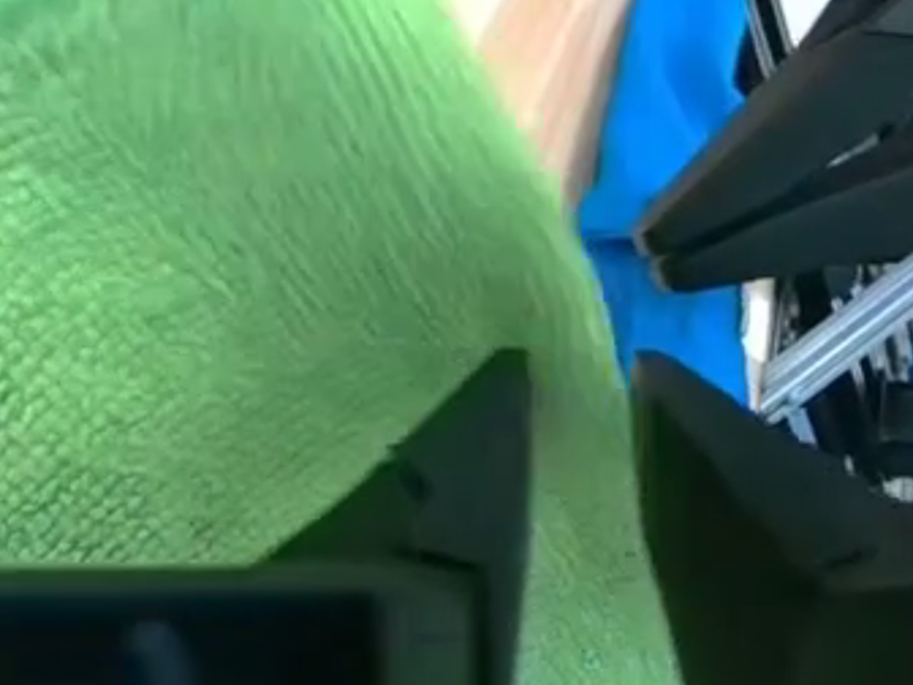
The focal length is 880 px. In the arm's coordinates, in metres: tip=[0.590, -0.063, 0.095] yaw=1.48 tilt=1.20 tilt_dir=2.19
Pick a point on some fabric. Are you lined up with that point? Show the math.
Fabric: at (672, 93)
Spot straight below the gripper: (245, 411)
Offset right in the image ≈ 0.156 m
Offset up in the image ≈ 0.118 m
Image right, in the arm's axes = (cos(yaw), sin(yaw)) = (cos(1.48), sin(1.48)) = (0.091, 0.996)
Image up, in the arm's axes = (-sin(yaw), cos(yaw)) = (-0.996, 0.091)
Move = offset right * image right + offset up * image up = 0.156 * (0.091, 0.996) + 0.118 * (-0.996, 0.091) = (-0.103, 0.166) m
Goal = tip + move = (0.590, -0.063) + (-0.103, 0.166) = (0.487, 0.103) m
Distance to move = sqrt((-0.103)^2 + 0.166^2) = 0.195 m
Lined up (within 0.02 m)? 0.195 >= 0.02, so no
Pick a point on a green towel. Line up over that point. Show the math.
Green towel: at (99, 221)
Spot straight below the gripper: (245, 411)
Offset right in the image ≈ -0.026 m
Offset up in the image ≈ 0.025 m
Image right, in the arm's axes = (cos(yaw), sin(yaw)) = (cos(1.48), sin(1.48)) = (0.091, 0.996)
Image up, in the arm's axes = (-sin(yaw), cos(yaw)) = (-0.996, 0.091)
Move = offset right * image right + offset up * image up = -0.026 * (0.091, 0.996) + 0.025 * (-0.996, 0.091) = (-0.027, -0.024) m
Goal = tip + move = (0.590, -0.063) + (-0.027, -0.024) = (0.563, -0.087) m
Distance to move = sqrt((-0.027)^2 + (-0.024)^2) = 0.036 m
Lined up to begin with (within 0.02 m)? 0.036 >= 0.02, so no
